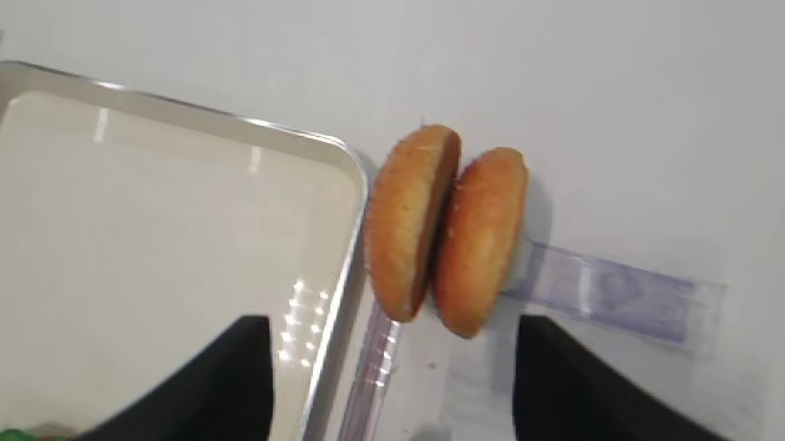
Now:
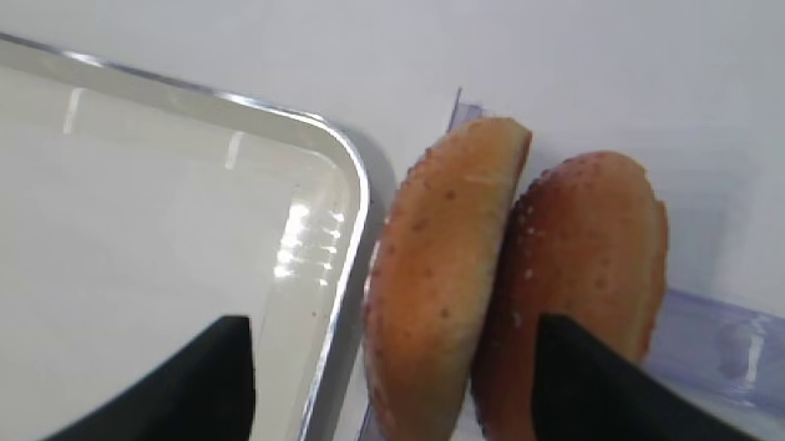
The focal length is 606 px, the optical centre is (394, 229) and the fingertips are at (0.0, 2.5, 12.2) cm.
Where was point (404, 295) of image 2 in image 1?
[385, 204]
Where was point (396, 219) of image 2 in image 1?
[382, 172]
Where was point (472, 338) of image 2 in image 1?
[420, 222]
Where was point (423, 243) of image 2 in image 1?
[395, 178]
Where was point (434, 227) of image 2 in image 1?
[401, 170]
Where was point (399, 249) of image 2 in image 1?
[383, 184]
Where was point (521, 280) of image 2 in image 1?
[453, 211]
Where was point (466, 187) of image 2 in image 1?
[417, 151]
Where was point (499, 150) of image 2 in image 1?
[434, 135]
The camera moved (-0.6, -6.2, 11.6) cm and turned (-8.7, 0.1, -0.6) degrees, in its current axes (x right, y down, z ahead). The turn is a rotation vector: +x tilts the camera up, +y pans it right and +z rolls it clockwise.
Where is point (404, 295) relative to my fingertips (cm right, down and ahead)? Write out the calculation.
Same point in image 1: (385, 204)
Lens distortion: small
Without the rotation = (385, 204) rotated by (8.7, -0.1, 0.6) degrees = (385, 110)
Parallax in y = 110 - 295 = -185 px
Pixels from centre = 110 - 229 = -119 px
Depth = (focal length × move down - pixels from centre × move ahead) / parallax = (606 × (-6.2) - (-119) × 11.6) / (-185) = (-3757.2 - (-1380.4)) / (-185) = -2376.8 / (-185) = 12.8 cm
Right of the camera = (x - centre x) × depth / focal length = (404 - 394) × 12.8 / 606 = 0.2 cm
Down from the camera = (y - centre y) × depth / focal length = (295 - 229) × 12.8 / 606 = 1.4 cm
From the fingertips = (right, down, depth) - fingertips = (0.2, 1.4, 12.8) - (0.0, 2.5, 12.2) = (0.2, -1.1, 0.6) cm
Between the fingers? maybe
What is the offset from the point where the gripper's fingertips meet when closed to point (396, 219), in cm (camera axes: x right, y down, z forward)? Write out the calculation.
Same point in image 1: (382, 172)
Lens distortion: small
Without the rotation = (382, 172) rotated by (8.7, -0.1, 0.6) degrees = (382, 77)
Parallax in y = 77 - 219 = -142 px
Pixels from centre = 77 - 229 = -152 px
Depth = (focal length × move down - pixels from centre × move ahead) / parallax = (606 × (-6.2) - (-152) × 11.6) / (-142) = (-3757.2 - (-1763.2)) / (-142) = -1994 / (-142) = 14.0 cm
Right of the camera = (x - centre x) × depth / focal length = (396 - 394) × 14.0 / 606 = 0.0 cm
Down from the camera = (y - centre y) × depth / focal length = (219 - 229) × 14.0 / 606 = -0.2 cm
From the fingertips = (right, down, depth) - fingertips = (0.0, -0.2, 14.0) - (0.0, 2.5, 12.2) = (0.0, -2.7, 1.8) cm
Between the fingers? no
